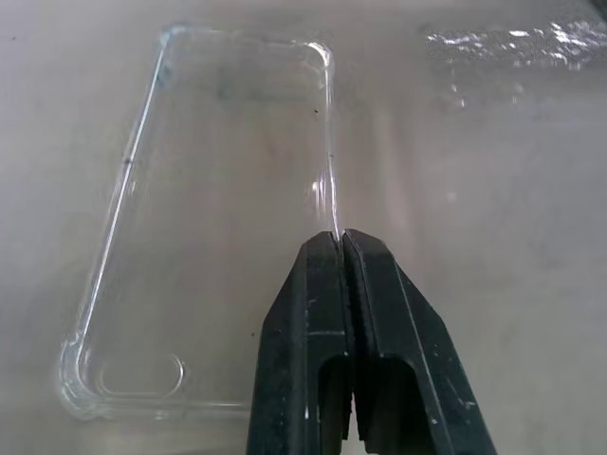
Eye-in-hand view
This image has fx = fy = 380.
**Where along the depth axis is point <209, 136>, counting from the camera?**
About 12.8 centimeters.

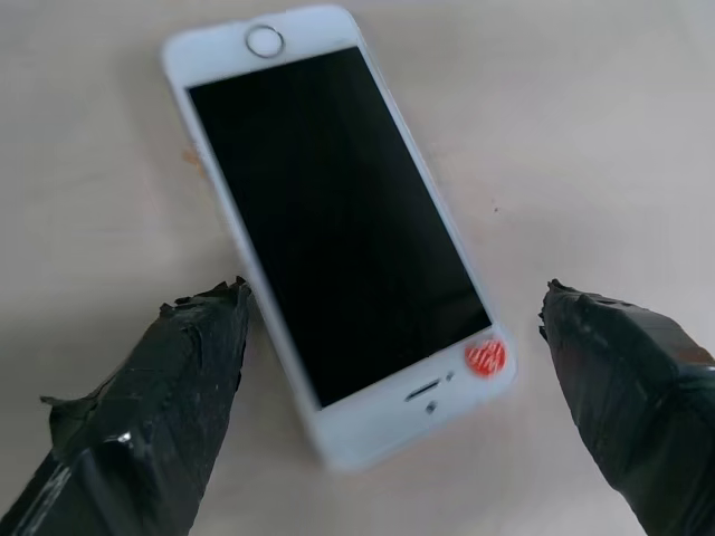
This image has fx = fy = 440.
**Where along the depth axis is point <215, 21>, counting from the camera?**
About 12.4 centimeters.

